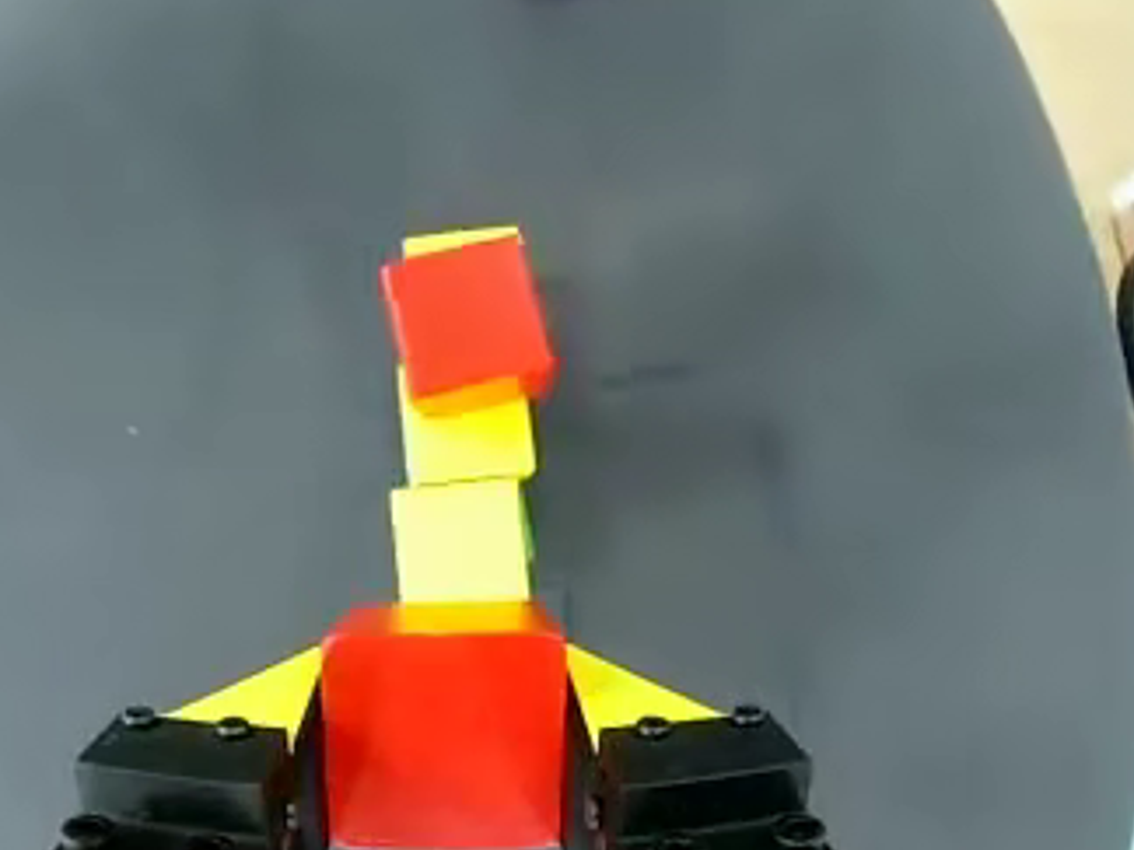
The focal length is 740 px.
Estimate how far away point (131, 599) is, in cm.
25.5
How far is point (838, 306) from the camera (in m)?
0.270
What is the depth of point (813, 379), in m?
0.265
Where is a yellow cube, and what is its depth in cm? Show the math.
Location: (460, 533)
Edges: (397, 550), (526, 537)
Size in the image = sqrt((526 - 397)^2 + (550 - 537)^2) = 130 px
Real size ≈ 3.0 cm
Distance = focal length * real size / size in the image = 740 * 3.0 / 130 = 17.1 cm
